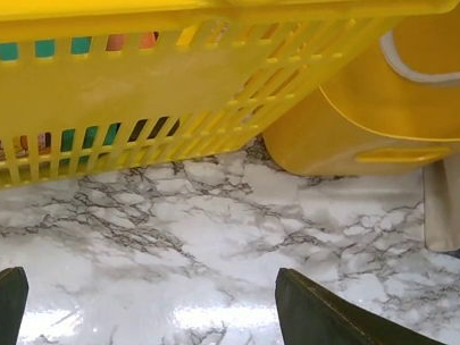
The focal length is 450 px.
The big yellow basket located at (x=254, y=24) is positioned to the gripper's right.
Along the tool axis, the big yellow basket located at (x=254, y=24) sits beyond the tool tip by 10.6 centimetres.
